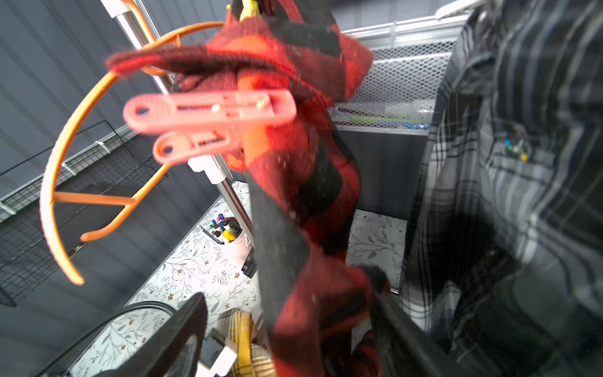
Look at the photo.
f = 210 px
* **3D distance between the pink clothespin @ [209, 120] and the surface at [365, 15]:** 40 cm
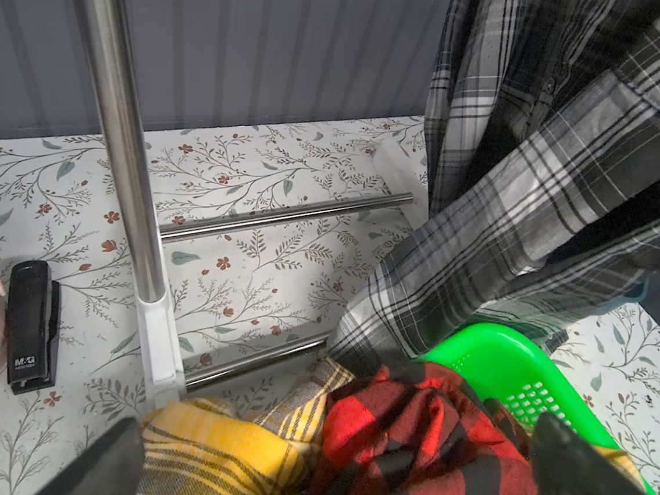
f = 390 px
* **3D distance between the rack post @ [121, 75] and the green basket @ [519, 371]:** 40 cm
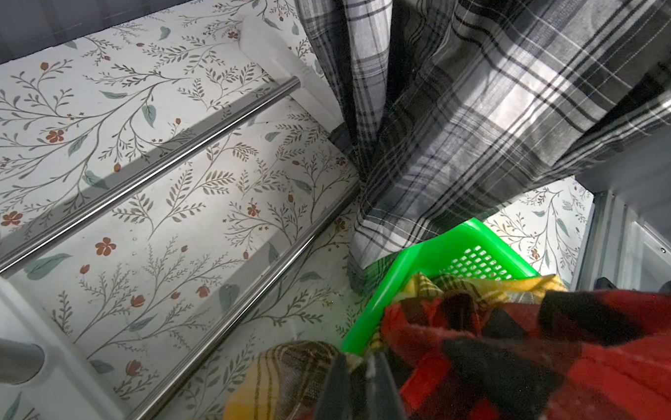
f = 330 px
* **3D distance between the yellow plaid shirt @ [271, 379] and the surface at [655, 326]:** 21 cm
